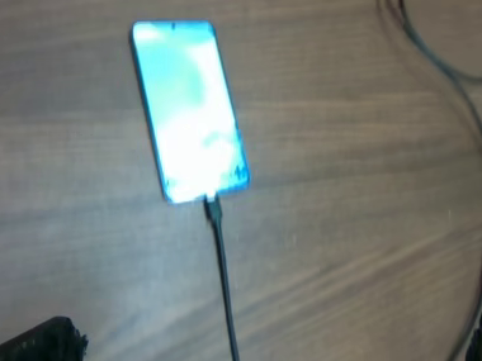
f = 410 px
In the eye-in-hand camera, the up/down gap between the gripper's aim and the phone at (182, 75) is 0.3 inches up.
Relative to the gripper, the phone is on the left.
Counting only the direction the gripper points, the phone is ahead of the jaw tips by 11.9 inches.
